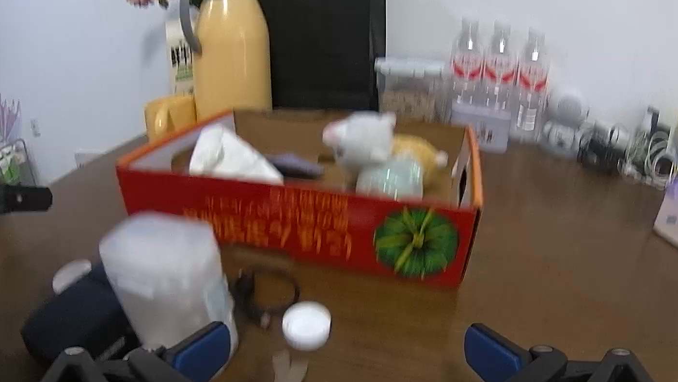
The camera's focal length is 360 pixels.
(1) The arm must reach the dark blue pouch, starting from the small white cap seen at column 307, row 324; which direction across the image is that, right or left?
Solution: left
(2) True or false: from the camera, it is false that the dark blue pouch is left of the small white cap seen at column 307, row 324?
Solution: false
